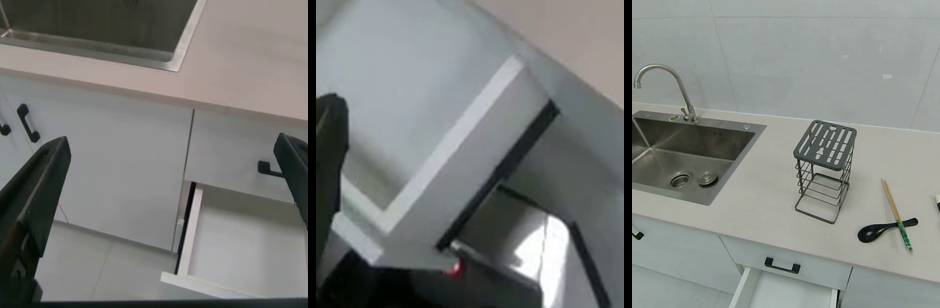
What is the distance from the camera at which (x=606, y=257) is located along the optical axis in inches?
41.90

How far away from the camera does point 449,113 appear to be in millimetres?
797

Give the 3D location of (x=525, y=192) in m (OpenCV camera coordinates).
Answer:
(0.097, 0.064, 1.123)

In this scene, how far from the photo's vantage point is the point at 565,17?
0.333m

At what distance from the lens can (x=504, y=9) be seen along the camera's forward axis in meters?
0.348

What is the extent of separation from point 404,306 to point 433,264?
0.243m

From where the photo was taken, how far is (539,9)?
0.339 m

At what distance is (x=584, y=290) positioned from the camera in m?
0.919

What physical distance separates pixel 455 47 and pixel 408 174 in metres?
0.161

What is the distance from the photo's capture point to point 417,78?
81.4 centimetres

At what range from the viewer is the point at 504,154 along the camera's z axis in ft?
2.534

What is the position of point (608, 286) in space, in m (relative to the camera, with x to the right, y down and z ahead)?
(0.226, 0.213, 1.059)

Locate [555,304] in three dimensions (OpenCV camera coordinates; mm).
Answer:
(120, 206, 911)

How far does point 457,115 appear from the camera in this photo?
79.4 cm
